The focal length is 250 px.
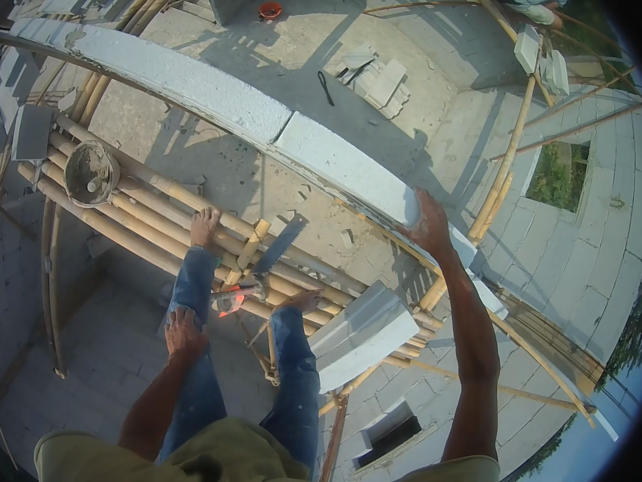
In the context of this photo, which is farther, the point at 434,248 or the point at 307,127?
the point at 434,248

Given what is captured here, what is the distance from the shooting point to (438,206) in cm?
46.7

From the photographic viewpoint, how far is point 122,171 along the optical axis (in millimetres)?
703

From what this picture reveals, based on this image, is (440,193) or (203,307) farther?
(440,193)

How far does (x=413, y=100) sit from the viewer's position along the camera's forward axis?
8.747 feet

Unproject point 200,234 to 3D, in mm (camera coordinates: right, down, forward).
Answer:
(-446, -23, 844)

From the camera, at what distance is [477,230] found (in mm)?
1305

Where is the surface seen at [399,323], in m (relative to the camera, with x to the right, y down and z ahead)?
(0.341, 0.351, 0.981)

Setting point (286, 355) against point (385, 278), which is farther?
point (385, 278)

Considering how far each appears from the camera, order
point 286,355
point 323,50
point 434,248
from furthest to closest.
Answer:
point 323,50 > point 286,355 > point 434,248

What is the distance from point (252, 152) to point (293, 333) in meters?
2.102

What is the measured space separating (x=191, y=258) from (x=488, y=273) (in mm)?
1760

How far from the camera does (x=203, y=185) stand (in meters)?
2.326

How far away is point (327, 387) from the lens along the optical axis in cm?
105.5

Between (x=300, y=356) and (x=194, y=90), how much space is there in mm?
772

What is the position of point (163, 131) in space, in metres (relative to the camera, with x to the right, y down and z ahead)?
(-1.619, -1.150, 2.005)

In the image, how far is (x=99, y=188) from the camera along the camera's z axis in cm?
60.5

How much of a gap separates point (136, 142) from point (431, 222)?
9.368 feet

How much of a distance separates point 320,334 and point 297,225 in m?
0.547

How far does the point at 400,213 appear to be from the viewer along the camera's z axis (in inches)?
19.66

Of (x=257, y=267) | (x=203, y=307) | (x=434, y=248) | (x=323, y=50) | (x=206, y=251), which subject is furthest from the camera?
(x=323, y=50)

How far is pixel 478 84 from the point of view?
7.587ft

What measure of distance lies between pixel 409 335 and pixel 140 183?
1335 millimetres
